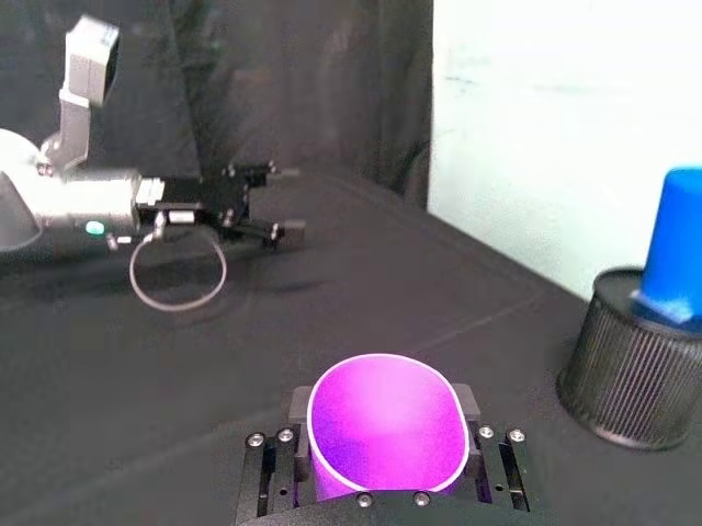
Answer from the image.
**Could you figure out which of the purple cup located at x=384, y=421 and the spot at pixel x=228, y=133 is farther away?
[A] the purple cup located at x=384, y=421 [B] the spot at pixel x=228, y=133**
B

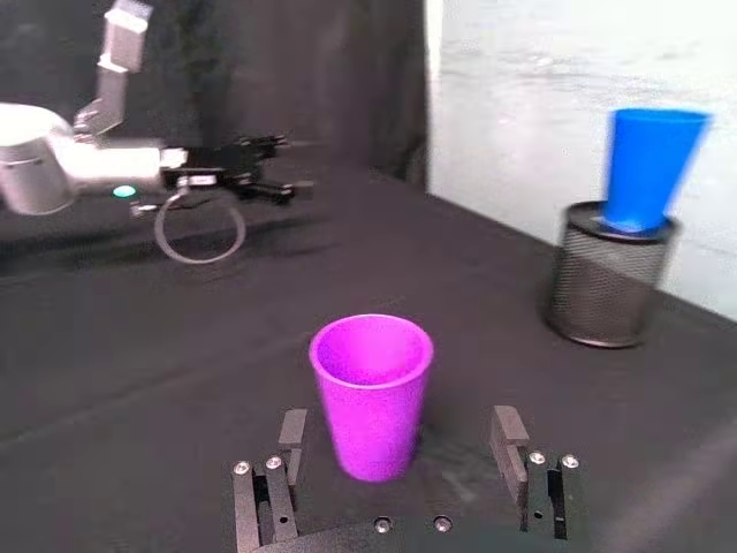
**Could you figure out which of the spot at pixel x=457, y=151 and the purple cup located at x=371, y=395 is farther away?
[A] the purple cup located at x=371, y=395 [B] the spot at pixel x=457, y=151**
B

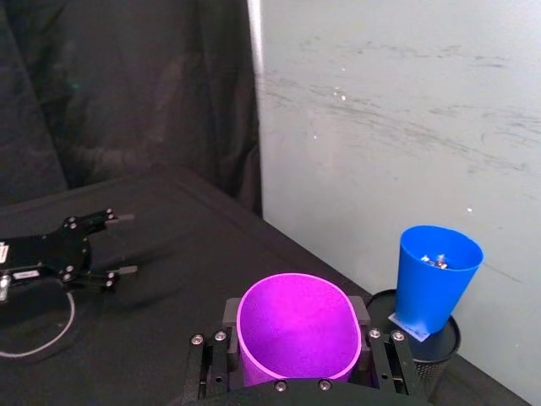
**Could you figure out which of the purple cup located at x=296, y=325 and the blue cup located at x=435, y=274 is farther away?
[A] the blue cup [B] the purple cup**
A

